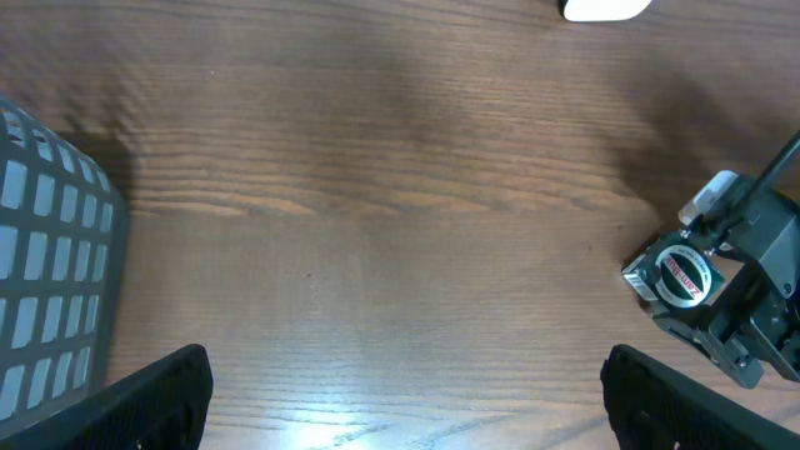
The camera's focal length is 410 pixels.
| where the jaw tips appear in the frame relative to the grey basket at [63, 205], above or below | below |
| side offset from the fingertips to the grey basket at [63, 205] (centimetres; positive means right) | -21.0 |
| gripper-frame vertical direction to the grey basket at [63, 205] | down |
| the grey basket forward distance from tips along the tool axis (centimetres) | 15.7 |
